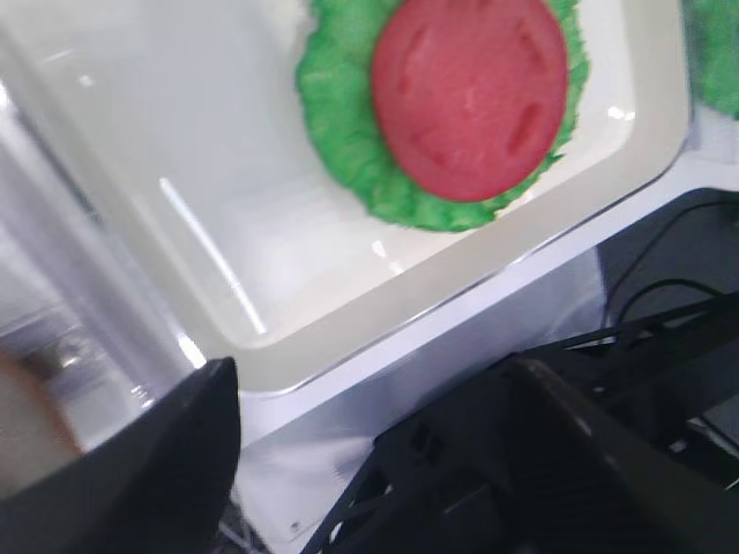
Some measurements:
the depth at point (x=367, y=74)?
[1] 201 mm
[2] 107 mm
1
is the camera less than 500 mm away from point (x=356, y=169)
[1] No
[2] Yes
2
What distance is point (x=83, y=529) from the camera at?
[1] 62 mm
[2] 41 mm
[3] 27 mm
1
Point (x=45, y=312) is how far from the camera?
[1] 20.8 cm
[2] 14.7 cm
1
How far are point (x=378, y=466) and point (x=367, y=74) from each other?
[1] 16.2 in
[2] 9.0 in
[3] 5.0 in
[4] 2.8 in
1
